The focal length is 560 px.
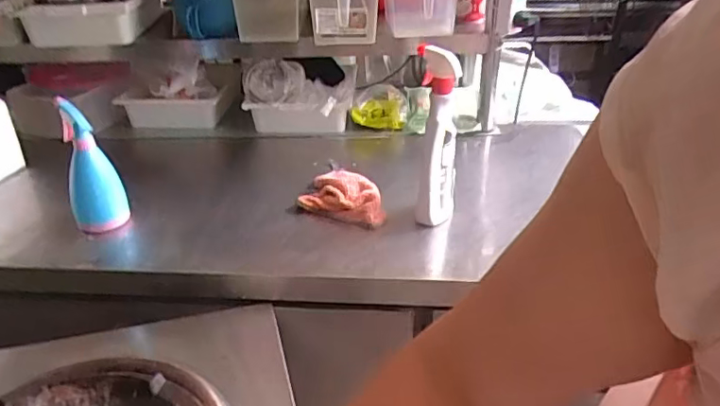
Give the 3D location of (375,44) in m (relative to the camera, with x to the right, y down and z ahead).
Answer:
(0.030, -0.308, 1.086)

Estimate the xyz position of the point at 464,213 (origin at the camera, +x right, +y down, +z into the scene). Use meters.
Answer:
(0.172, 0.017, 0.926)

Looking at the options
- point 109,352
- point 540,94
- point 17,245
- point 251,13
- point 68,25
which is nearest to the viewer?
point 109,352

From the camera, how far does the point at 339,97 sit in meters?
1.155

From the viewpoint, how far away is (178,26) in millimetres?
1098

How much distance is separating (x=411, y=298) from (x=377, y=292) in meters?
0.049

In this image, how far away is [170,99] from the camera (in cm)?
116.6

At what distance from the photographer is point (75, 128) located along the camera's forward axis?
0.812 metres

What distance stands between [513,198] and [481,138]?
25.7cm

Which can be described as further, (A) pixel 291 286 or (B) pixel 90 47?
(B) pixel 90 47

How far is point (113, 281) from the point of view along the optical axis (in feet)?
2.618

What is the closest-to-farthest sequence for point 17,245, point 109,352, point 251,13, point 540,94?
point 109,352, point 17,245, point 251,13, point 540,94

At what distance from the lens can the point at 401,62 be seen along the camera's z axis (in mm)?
1379

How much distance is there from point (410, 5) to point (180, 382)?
0.874 meters

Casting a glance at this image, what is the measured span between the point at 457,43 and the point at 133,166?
0.678 metres

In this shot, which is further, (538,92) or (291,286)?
(538,92)

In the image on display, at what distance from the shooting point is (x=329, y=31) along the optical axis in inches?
40.04

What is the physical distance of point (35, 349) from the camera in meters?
0.721

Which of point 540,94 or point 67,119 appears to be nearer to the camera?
point 67,119

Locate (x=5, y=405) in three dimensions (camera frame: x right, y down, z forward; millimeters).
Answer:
(-389, 222, 602)

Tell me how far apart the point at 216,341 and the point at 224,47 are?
0.579 metres

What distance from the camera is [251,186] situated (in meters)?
1.003

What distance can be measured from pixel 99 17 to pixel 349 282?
689mm
